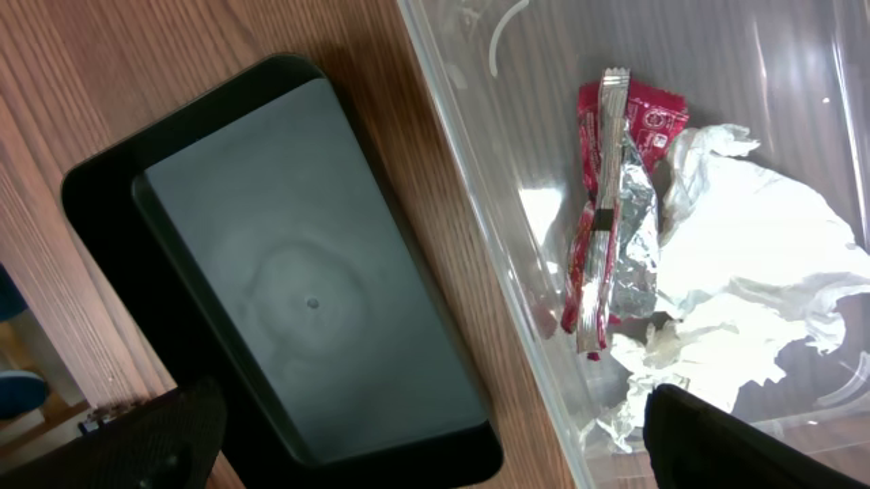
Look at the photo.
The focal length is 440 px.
To slide the napkins at 761,284 toward the centre of the photo, which side of it should you push on, right or left? Return JSON.
Answer:
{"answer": "right"}
If the gripper moved right, as seen from its wrist camera, would that carry it toward the red foil-lined wrapper at 606,204? Return JSON.
Answer:
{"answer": "yes"}
To grab the red foil-lined wrapper at 606,204, should the gripper head left or right in the camera's view? Return JSON.
Answer:
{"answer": "right"}
